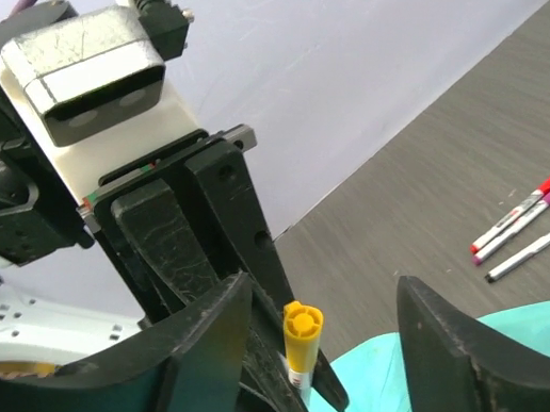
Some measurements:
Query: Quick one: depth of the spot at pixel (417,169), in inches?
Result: About 25.2 inches.
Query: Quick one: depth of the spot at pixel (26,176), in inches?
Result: The camera is 10.7 inches from the spot at pixel (26,176).
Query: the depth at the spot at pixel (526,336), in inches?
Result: 15.5 inches from the camera.
